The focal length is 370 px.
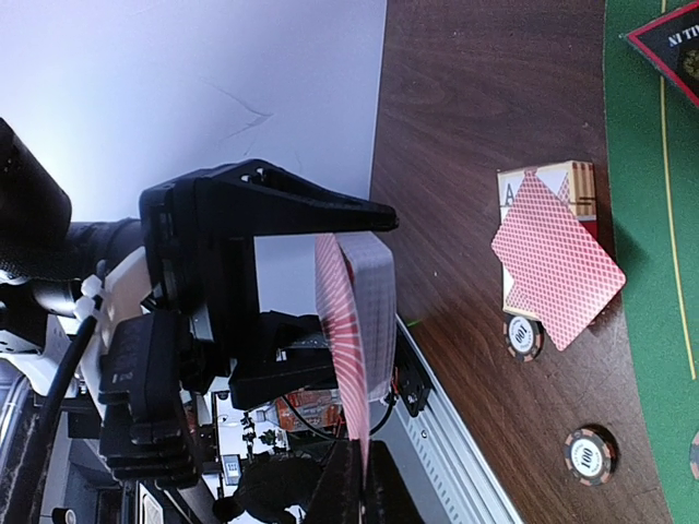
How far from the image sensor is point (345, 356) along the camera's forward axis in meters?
0.133

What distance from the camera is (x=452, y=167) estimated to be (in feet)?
1.029

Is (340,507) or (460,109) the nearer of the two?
(340,507)

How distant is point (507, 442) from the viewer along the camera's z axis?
10.26 inches

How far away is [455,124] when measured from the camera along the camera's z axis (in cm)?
29.9

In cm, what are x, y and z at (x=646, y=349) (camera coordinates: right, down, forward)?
(14.7, 4.6, 14.3)

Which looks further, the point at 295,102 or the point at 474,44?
the point at 295,102

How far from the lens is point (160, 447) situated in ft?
0.231

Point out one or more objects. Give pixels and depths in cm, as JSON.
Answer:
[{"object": "deck", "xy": [355, 317], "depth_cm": 12.4}]

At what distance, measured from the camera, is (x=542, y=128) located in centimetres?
20.5

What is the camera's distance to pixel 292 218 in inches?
5.41

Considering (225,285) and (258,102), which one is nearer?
(225,285)

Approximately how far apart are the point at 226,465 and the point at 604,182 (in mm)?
3784

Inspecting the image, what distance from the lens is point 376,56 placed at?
18.04 inches

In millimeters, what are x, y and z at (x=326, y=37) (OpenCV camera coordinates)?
(-39, -297, 435)

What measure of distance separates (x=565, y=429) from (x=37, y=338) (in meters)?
0.341

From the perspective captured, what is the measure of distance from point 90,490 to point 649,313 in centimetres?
492.7

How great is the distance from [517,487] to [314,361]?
0.719 feet
